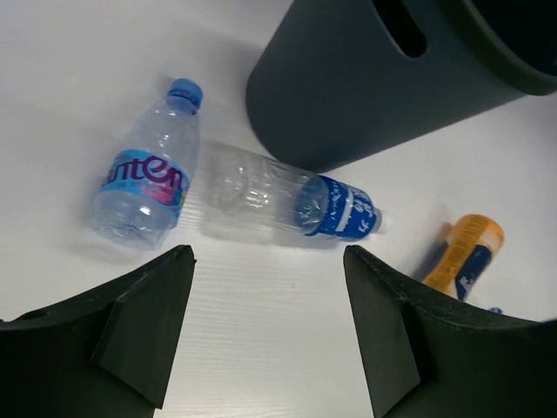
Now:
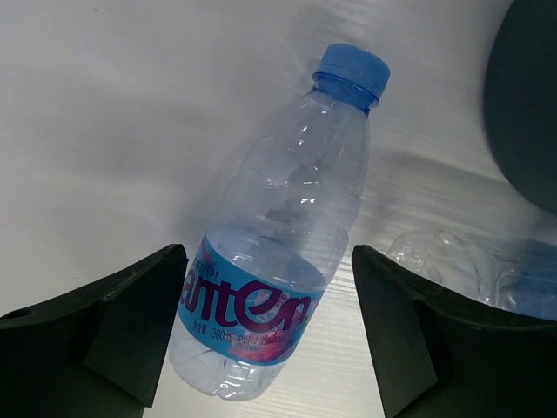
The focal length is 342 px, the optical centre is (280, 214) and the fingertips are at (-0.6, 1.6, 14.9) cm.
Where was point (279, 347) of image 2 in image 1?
[169, 198]
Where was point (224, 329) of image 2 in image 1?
[137, 181]
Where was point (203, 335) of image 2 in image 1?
[123, 187]
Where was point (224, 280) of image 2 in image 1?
[134, 158]
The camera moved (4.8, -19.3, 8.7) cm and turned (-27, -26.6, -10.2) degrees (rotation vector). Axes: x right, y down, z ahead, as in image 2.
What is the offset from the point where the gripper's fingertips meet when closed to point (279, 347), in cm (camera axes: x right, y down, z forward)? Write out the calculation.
In image 1: (169, 198)
Lens distortion: small
Corrected for the turn = (169, 198) rotated by (27, 26.6, 10.2) degrees = (351, 13)
Disparity in y = 13 - 347 = -334 px
Pixels from centre = 13 - 214 = -201 px
Depth = (focal length * move down - pixels from centre * move ahead) / disparity = (342 * (-19.3) - (-201) * 8.7) / (-334) = (-6600.6 - (-1748.7)) / (-334) = -4851.9 / (-334) = 14.5 cm
Right of the camera = (x - centre x) * depth / focal length = (279 - 280) * 14.5 / 342 = 0.0 cm
Down from the camera = (y - centre y) * depth / focal length = (347 - 214) * 14.5 / 342 = 5.6 cm
From the fingertips = (right, down, depth) - fingertips = (0.0, 5.6, 14.5) - (-0.6, 1.6, 14.9) = (0.6, 4.0, -0.4) cm
Between the fingers? no
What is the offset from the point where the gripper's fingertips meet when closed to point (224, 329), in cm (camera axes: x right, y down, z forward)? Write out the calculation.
In image 1: (137, 181)
Lens distortion: small
Corrected for the turn = (137, 181) rotated by (27, 26.6, 10.2) degrees = (320, -10)
Disparity in y = -10 - 329 = -339 px
Pixels from centre = -10 - 214 = -224 px
Depth = (focal length * move down - pixels from centre * move ahead) / disparity = (342 * (-19.3) - (-224) * 8.7) / (-339) = (-6600.6 - (-1948.8)) / (-339) = -4651.8 / (-339) = 13.7 cm
Right of the camera = (x - centre x) * depth / focal length = (224 - 280) * 13.7 / 342 = -2.2 cm
Down from the camera = (y - centre y) * depth / focal length = (329 - 214) * 13.7 / 342 = 4.6 cm
From the fingertips = (right, down, depth) - fingertips = (-2.2, 4.6, 13.7) - (-0.6, 1.6, 14.9) = (-1.6, 3.0, -1.2) cm
Between the fingers? maybe
